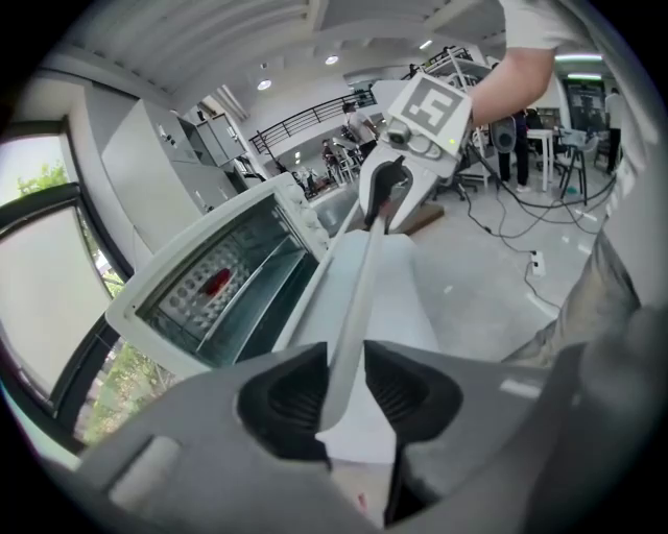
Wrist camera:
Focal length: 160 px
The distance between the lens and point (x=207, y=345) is 26 centimetres.
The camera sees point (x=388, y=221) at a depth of 20 centimetres.
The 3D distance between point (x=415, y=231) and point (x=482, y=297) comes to 99 centimetres.
